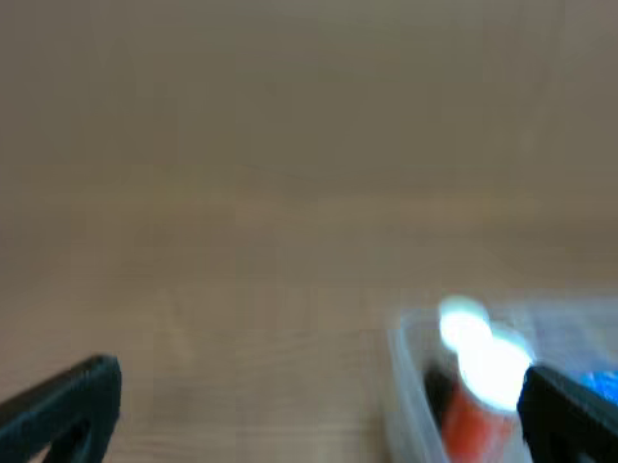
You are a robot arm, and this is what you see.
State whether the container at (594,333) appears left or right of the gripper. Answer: Right.
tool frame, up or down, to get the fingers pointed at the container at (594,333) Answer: Down.
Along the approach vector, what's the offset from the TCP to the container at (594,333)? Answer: About 17.4 centimeters.
